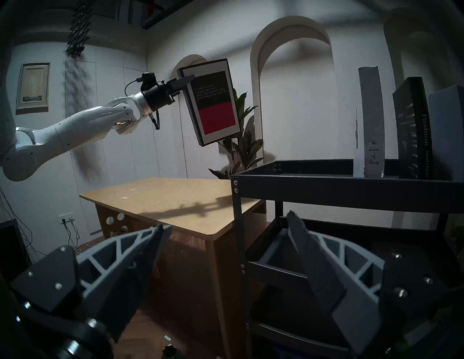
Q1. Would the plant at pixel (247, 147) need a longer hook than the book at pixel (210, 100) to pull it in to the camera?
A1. yes

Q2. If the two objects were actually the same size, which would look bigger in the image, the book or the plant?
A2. the book

